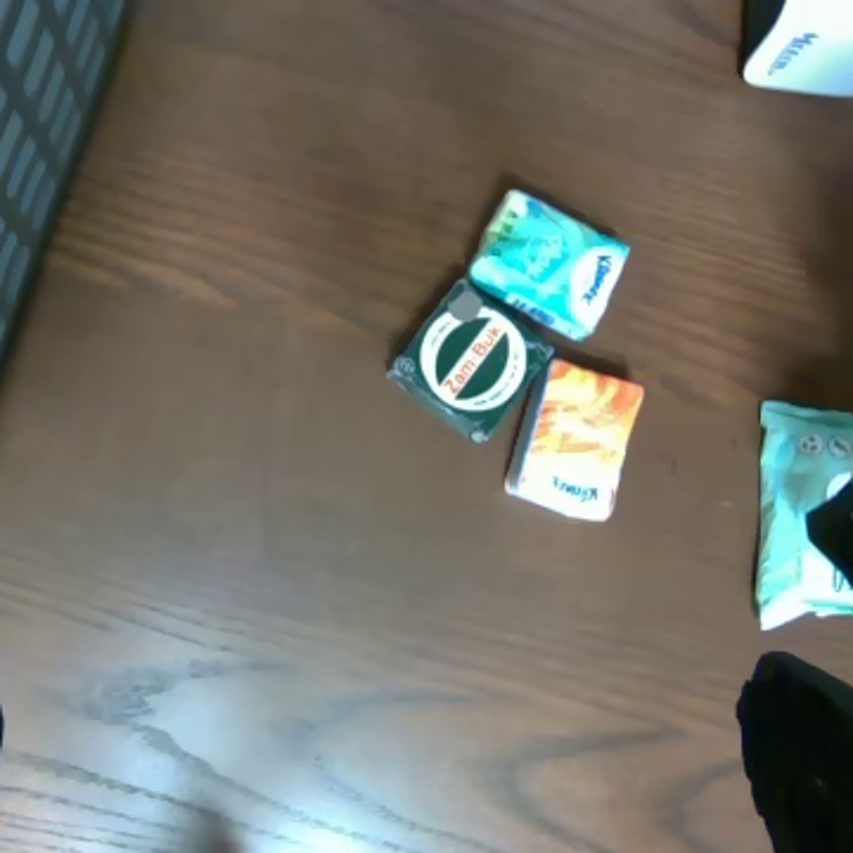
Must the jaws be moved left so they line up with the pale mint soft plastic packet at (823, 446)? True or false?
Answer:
false
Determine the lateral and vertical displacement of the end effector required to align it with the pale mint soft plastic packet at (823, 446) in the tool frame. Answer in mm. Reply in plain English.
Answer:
Aligning the claw with the pale mint soft plastic packet at (823, 446) in gripper coordinates takes 253 mm right and 122 mm down.
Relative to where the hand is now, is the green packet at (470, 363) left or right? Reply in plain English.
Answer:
To grasp the green packet at (470, 363), the jaws have to slide right.
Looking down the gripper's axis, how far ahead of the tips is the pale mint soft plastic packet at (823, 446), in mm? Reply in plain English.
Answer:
Only counting the approach direction, the pale mint soft plastic packet at (823, 446) is forward of the fingertip plane by 303 mm.
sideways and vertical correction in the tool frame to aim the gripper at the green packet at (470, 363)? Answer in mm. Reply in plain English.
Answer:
The sideways and vertical offset from the gripper's axis to the green packet at (470, 363) is 55 mm right and 74 mm down.
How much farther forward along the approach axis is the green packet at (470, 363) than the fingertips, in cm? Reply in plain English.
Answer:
Only counting the approach direction, the green packet at (470, 363) is forward of the fingertip plane by 30 cm.
